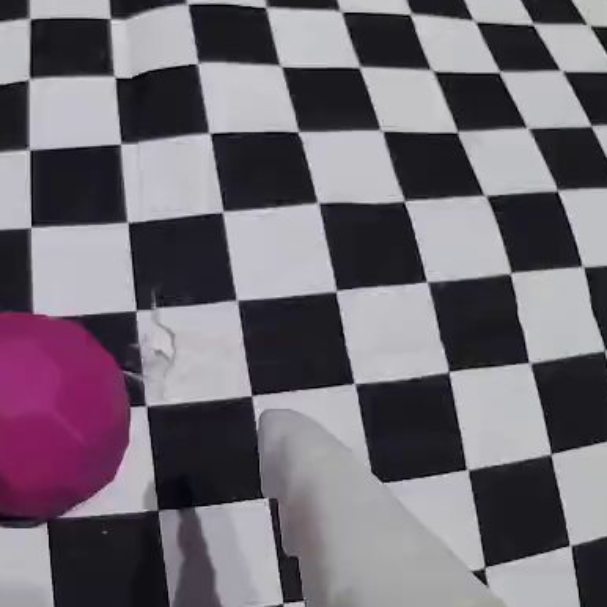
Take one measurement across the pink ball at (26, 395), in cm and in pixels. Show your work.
Physical span ≈ 3.2 cm
Opposite edges: (26, 315), (26, 516)
Apparent span = 516 − 315 = 201 px
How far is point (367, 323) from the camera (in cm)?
17.0
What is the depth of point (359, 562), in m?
0.082
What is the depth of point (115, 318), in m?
0.168
